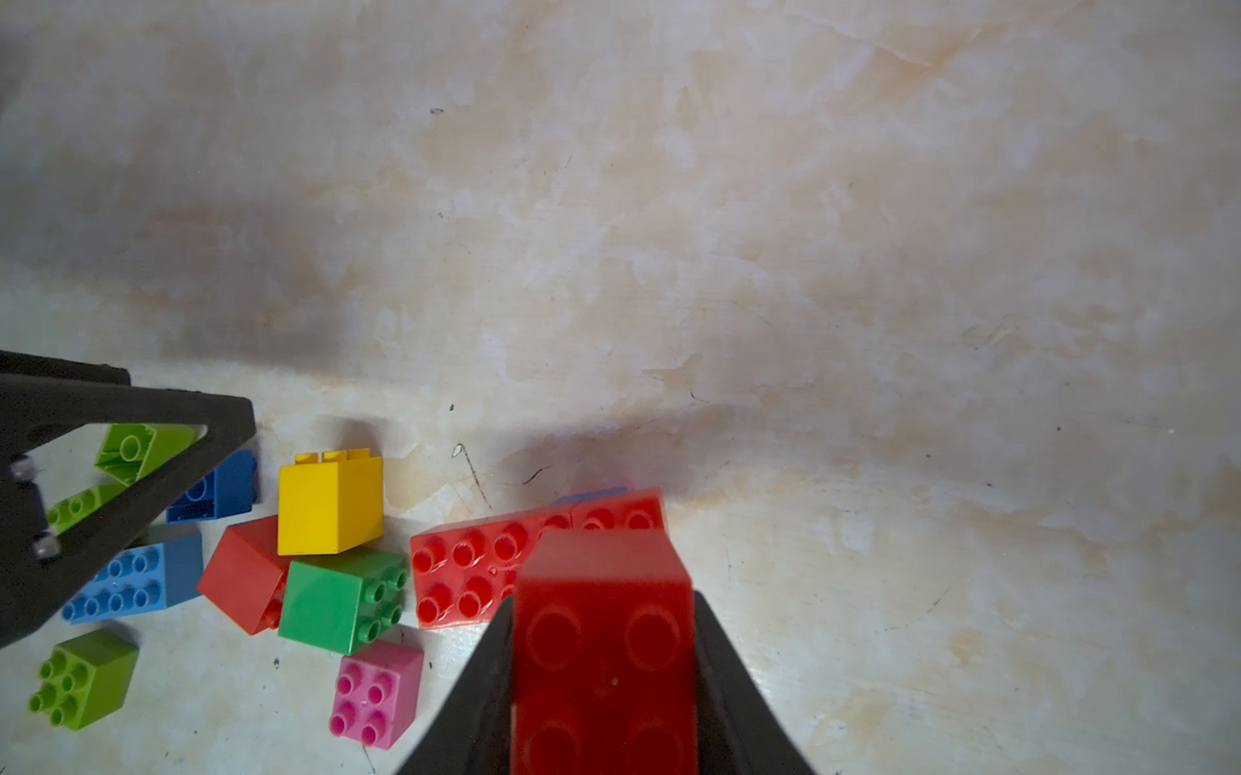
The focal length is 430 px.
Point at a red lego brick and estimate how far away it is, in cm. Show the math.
Pixel: (605, 714)
Endpoints: (513, 652), (693, 652)
Size in pixels = 693 - 513 = 180 px
Real size ≈ 3.2 cm
Depth = focal length · real size / size in pixels = 430 · 3.2 / 180 = 7.6 cm
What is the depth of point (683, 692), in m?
0.07
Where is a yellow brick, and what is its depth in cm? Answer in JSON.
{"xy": [333, 491], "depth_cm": 20.1}
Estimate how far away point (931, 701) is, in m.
0.18
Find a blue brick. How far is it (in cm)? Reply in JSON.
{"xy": [148, 577], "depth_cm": 22.8}
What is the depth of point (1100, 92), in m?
0.19
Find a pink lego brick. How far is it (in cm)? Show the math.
Pixel: (381, 673)
Endpoints: (336, 686), (416, 701)
Size in pixels = √((416 - 336)² + (701 - 686)²) = 81 px
Real size ≈ 3.7 cm
Depth = focal length · real size / size in pixels = 430 · 3.7 / 81 = 19.6 cm
